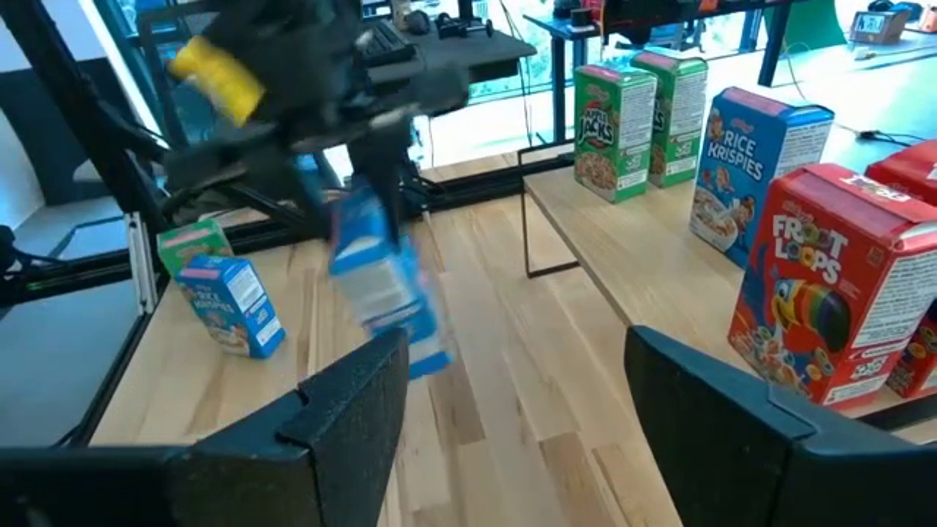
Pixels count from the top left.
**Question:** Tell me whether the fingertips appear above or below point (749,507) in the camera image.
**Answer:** Above.

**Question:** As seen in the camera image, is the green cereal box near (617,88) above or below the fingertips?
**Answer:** Above.

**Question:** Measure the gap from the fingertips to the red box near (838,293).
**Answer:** ~0.203 m.

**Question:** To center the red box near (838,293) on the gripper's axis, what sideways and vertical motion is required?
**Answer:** 0.164 m right, then 0.038 m down.

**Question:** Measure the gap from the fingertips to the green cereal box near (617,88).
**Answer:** ~0.376 m.

